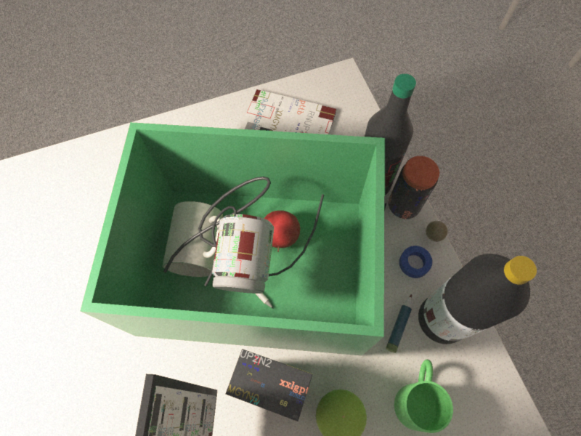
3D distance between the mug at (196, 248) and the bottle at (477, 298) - 446 millimeters.
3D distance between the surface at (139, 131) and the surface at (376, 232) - 402 millimeters.
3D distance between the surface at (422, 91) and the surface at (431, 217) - 1456 millimeters.
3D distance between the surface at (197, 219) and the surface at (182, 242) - 48 millimeters.
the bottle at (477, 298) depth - 569 millimeters.
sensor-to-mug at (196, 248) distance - 768 millimeters.
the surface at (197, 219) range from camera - 786 millimeters.
